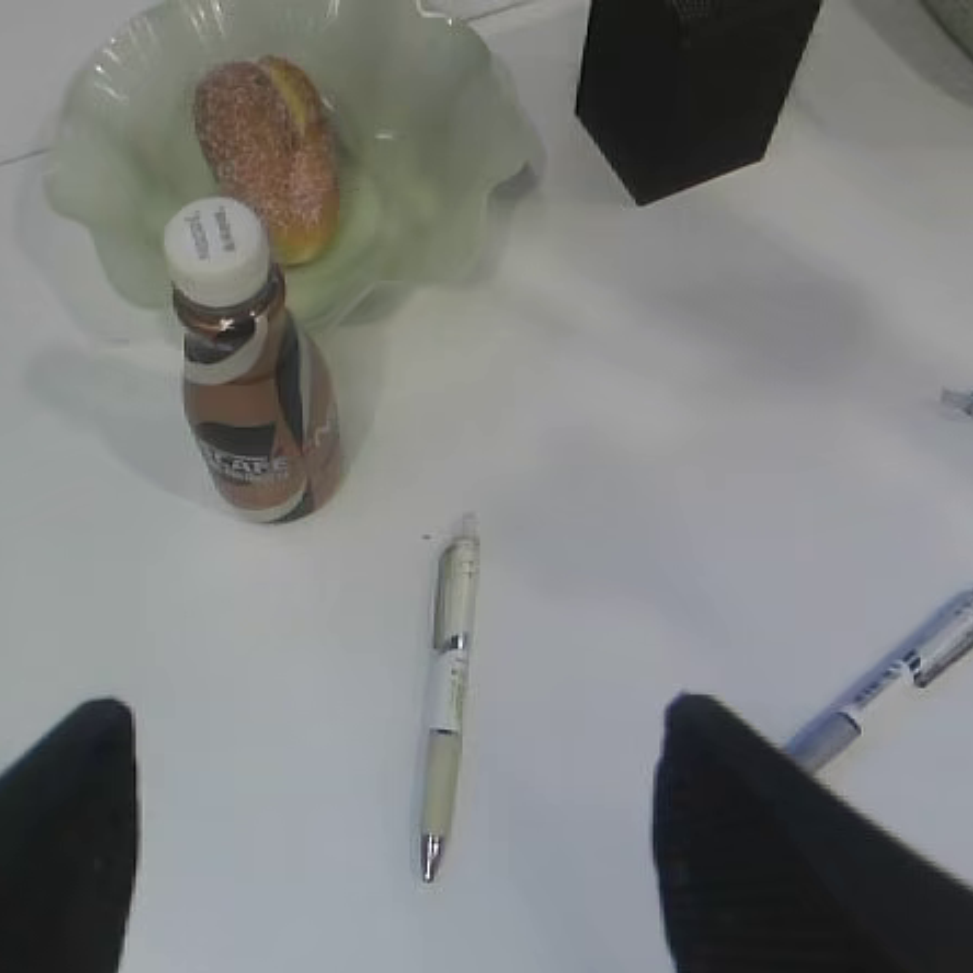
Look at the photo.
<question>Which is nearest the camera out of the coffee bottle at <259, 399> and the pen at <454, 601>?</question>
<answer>The coffee bottle.</answer>
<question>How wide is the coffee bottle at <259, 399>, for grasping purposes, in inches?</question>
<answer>1.8 inches.</answer>
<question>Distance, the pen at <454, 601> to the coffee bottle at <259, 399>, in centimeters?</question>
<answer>12.1 centimeters.</answer>
